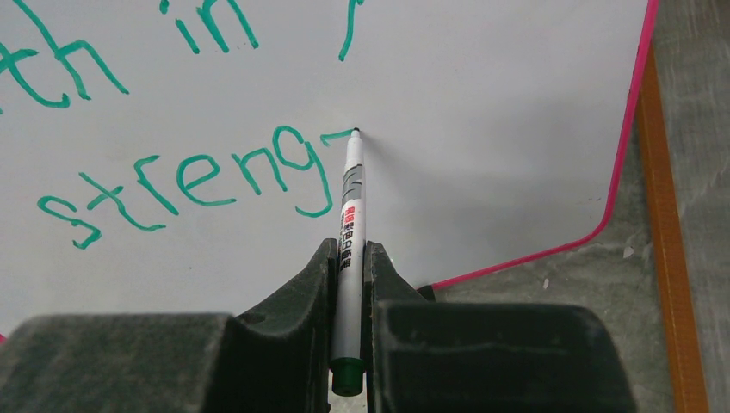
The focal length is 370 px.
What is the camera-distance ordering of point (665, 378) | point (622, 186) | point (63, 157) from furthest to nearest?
point (622, 186), point (665, 378), point (63, 157)

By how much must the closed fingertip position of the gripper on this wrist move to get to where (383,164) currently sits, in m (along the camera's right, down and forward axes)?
(0.012, -0.041, 0.064)

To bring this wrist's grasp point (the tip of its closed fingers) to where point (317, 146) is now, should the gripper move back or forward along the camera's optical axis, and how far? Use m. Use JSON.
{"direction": "forward", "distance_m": 0.050}

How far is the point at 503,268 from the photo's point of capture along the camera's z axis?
11.19 inches

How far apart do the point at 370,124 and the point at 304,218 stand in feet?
0.228

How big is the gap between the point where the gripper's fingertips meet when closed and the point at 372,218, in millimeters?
85

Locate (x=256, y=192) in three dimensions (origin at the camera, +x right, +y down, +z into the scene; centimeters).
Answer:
(-6.4, -0.7, 20.8)

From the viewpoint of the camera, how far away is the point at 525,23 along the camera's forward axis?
18.0 centimetres

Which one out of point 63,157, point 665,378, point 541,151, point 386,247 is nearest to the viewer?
point 63,157

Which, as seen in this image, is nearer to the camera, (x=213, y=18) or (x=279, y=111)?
(x=213, y=18)

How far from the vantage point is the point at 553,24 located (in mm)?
183

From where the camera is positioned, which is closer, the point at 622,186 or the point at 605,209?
the point at 605,209

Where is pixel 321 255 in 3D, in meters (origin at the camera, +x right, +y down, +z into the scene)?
(-0.017, 0.018, 0.129)

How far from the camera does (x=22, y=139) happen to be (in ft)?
0.559

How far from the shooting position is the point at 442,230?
25.0cm

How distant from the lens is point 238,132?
187 mm

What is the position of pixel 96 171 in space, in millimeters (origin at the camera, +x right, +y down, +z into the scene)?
(-137, -17, 185)

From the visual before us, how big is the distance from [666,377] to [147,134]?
38.5cm

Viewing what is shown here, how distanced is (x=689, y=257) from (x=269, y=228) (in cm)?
33.2

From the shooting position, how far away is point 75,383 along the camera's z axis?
0.030 m

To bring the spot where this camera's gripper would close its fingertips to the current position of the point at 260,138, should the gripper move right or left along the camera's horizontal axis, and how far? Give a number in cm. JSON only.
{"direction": "left", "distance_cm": 5.1}

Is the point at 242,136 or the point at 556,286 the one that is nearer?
the point at 242,136

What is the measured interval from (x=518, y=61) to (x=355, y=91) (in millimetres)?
85

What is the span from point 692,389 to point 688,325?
0.142 feet

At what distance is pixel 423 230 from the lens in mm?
247

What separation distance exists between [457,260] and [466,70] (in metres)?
0.136

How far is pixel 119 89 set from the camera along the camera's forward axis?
16.5 cm
